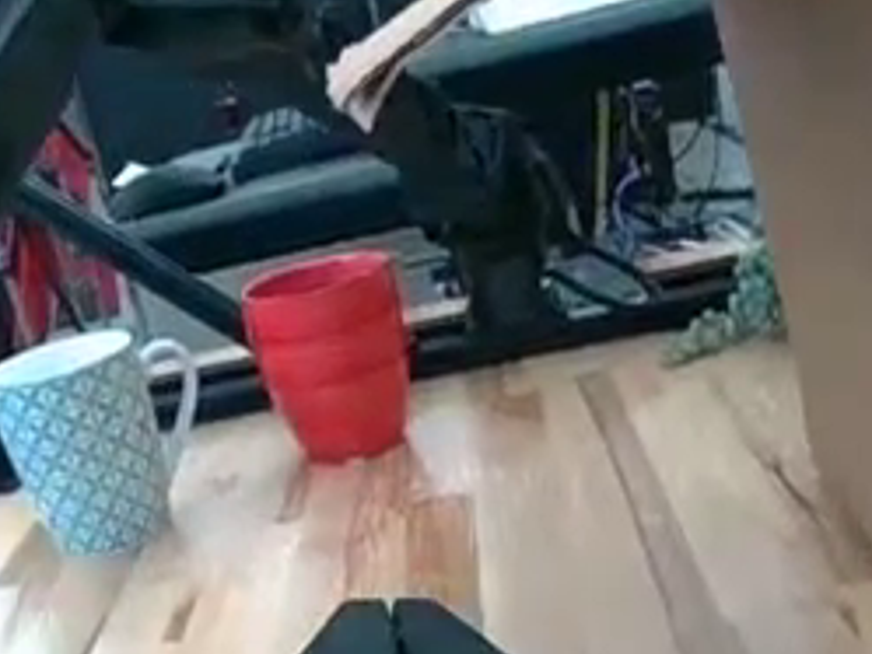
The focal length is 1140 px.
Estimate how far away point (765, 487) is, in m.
0.486
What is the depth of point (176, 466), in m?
0.673
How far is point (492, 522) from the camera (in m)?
0.524
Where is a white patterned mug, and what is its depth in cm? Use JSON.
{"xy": [99, 445], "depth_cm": 59.7}
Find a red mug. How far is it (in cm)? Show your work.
Position in the image: (334, 354)
Endpoints: (260, 378), (410, 340)
Apparent span = √((410 − 260)² + (378 − 340)²) = 155 px
True span ≈ 8.8 cm
Distance from the camera = focal length × true span / apparent span = 1140 × 8.8 / 155 = 64.7 cm
